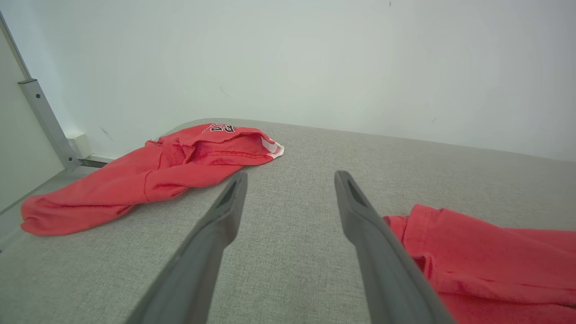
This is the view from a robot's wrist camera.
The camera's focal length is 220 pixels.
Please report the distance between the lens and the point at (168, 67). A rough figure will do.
0.60 metres

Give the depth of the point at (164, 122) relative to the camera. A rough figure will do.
0.69 metres

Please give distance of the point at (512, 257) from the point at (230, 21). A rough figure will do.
0.66 metres

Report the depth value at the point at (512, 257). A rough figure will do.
0.18 metres

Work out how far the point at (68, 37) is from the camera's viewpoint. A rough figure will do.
0.60 metres

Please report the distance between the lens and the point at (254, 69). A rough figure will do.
0.57 metres

